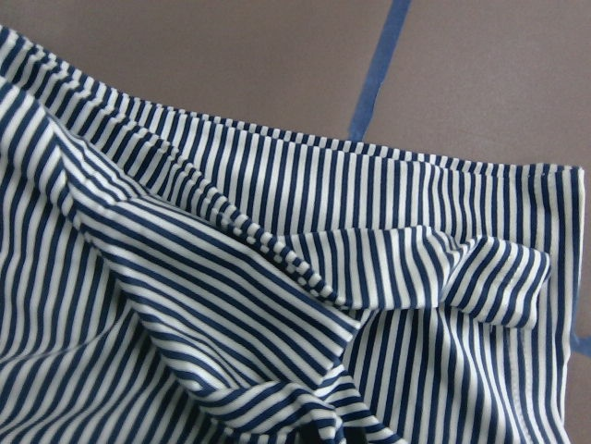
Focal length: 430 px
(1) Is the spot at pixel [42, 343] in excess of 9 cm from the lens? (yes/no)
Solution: Yes
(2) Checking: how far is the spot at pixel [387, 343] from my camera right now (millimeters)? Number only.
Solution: 196
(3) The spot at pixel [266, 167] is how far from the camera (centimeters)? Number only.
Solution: 20.9
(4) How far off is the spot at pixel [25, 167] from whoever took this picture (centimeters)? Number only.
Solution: 17.6
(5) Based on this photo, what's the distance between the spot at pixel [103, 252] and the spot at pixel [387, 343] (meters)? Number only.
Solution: 0.130
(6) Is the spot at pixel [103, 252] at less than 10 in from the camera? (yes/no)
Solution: Yes
